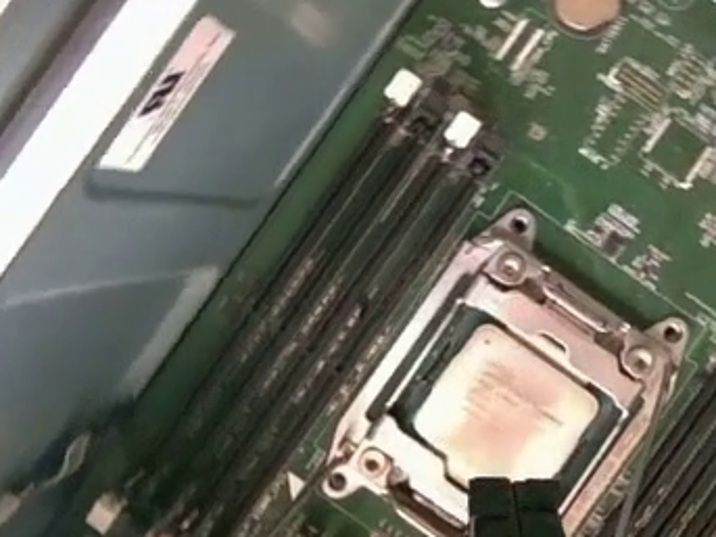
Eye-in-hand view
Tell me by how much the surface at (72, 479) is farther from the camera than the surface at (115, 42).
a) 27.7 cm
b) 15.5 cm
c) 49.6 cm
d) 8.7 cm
b)
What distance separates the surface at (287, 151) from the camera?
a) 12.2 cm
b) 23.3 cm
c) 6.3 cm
b)
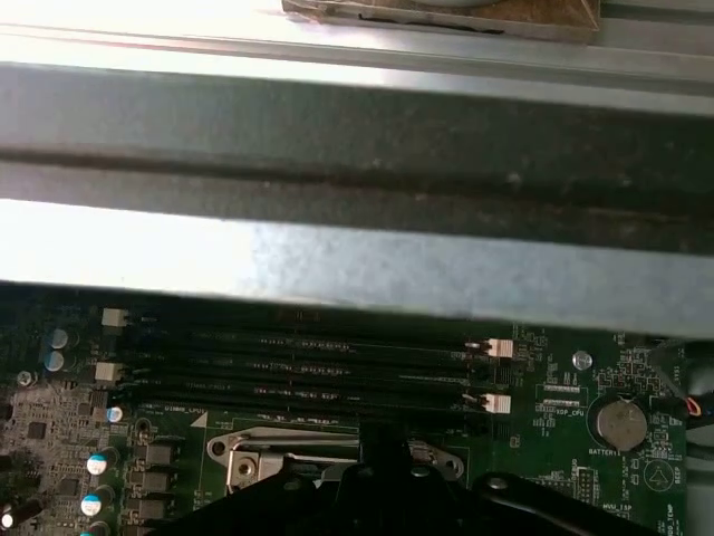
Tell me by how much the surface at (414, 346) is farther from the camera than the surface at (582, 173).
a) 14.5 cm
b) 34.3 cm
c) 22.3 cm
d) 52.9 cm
a)
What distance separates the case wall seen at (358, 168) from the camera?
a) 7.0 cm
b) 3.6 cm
b)
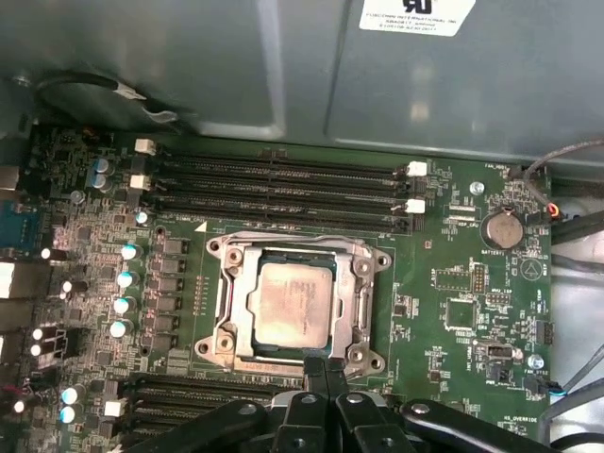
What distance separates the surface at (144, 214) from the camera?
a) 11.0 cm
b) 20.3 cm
b)
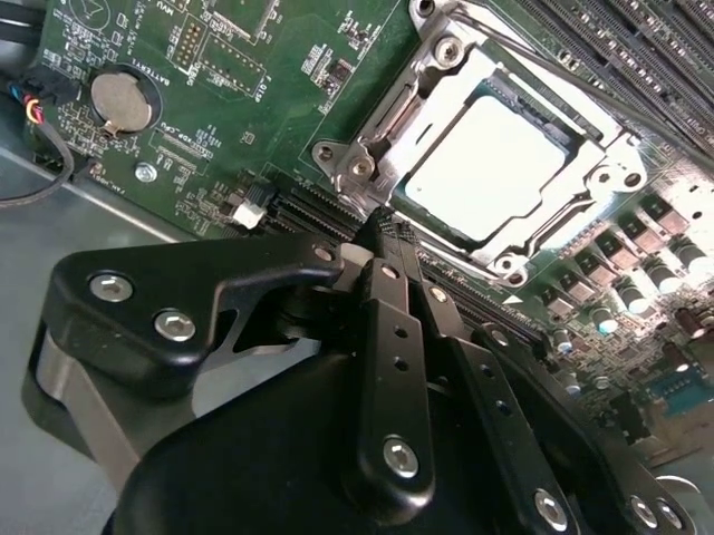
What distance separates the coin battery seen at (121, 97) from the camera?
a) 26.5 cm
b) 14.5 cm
b)
